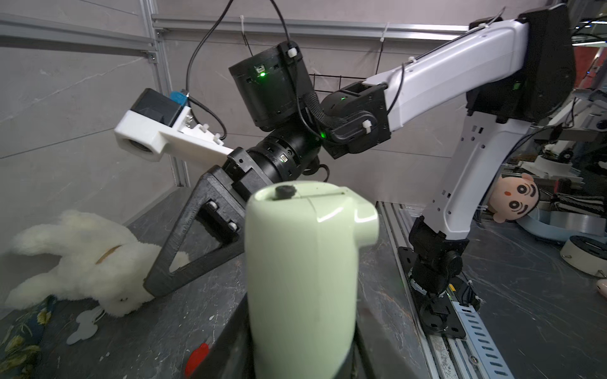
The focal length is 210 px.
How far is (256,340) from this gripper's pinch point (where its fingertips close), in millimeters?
32

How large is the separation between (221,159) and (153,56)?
670mm

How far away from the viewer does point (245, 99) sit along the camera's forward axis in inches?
8.30

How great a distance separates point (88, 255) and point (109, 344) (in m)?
0.140

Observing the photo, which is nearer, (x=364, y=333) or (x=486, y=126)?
(x=364, y=333)

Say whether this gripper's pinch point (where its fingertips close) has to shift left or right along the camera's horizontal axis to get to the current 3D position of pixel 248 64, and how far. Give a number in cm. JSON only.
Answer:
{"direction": "left", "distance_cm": 5.0}

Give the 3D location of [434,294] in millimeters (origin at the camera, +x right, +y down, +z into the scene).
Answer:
(273, 221, 440)

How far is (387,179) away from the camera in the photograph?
0.744 meters

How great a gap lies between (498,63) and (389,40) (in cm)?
38.7

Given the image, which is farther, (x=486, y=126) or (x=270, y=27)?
(x=270, y=27)

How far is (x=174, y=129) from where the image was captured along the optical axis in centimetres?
19.4

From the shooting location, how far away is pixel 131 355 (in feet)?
1.074

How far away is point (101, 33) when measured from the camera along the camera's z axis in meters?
0.490

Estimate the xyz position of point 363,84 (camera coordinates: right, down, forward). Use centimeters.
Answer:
(7.5, -11.1, 26.3)

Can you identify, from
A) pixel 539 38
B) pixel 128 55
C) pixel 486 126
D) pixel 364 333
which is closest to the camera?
pixel 364 333

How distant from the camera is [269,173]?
0.209 m

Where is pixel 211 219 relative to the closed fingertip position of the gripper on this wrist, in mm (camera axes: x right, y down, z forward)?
(-79, -19, 86)

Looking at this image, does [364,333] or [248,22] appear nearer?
[364,333]

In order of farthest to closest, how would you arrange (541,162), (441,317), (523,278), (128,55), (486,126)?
1. (541,162)
2. (128,55)
3. (523,278)
4. (441,317)
5. (486,126)

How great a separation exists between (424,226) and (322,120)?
31.3cm

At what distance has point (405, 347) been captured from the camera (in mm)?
366

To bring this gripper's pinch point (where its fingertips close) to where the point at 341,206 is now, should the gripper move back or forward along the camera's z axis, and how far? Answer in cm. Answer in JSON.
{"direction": "back", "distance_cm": 3.4}

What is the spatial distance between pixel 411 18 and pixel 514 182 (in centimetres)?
53.9

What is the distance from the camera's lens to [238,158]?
19.1 centimetres

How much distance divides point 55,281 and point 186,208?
1.261 feet

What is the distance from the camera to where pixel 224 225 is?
0.178m

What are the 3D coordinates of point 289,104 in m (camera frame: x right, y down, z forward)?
(-0.014, -0.073, 0.216)
